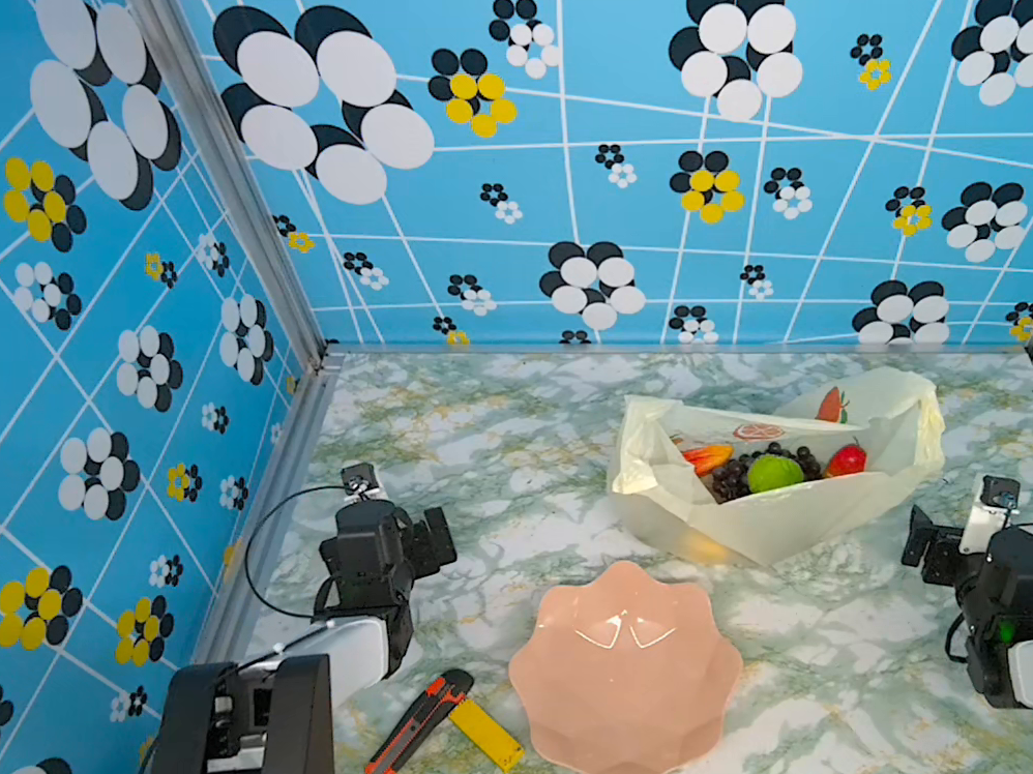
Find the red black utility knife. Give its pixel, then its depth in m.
(449, 688), 0.874 m
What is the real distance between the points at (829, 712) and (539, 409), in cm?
58.0
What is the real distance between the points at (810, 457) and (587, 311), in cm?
42.5
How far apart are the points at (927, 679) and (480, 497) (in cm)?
61.3
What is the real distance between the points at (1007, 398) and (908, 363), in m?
0.154
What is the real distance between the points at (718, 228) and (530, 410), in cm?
38.8
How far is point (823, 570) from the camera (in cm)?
98.0
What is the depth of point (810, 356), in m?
1.225
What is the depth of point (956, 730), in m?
0.853
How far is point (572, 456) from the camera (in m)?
1.091
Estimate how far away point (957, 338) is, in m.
1.262
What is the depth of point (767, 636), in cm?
92.5
